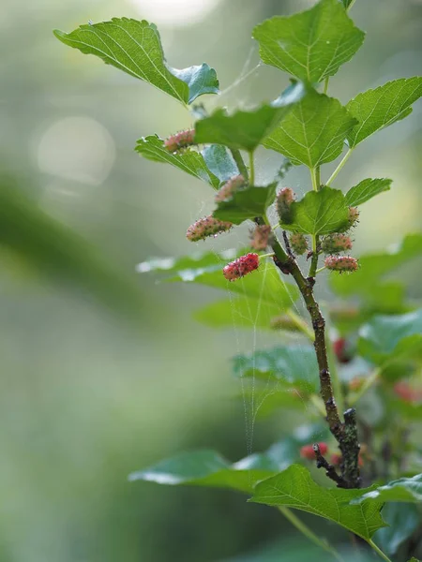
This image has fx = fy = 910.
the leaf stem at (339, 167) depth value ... 38.0 centimeters
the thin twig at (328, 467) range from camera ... 38.0 centimeters
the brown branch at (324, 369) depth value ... 36.7 centimeters
